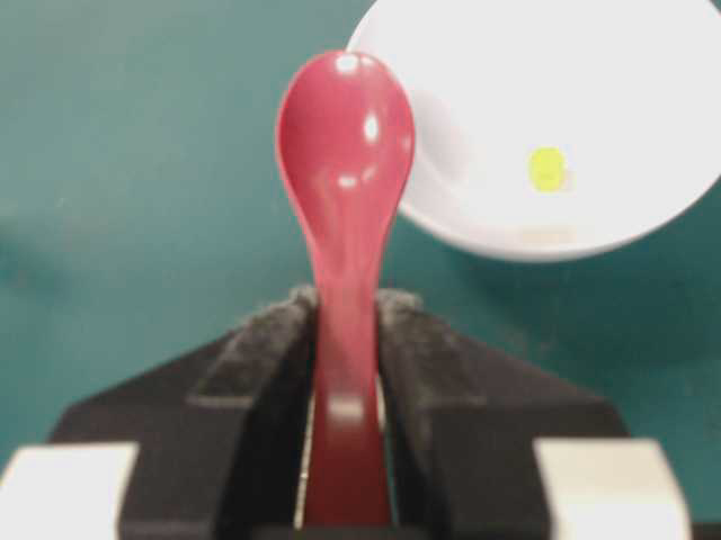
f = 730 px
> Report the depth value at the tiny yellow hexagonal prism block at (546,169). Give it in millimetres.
311 millimetres.
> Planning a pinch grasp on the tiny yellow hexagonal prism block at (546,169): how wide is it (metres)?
0.015 metres.
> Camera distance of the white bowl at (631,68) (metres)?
0.327 metres.
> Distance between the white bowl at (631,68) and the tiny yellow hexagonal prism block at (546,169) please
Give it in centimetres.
6.6 centimetres.
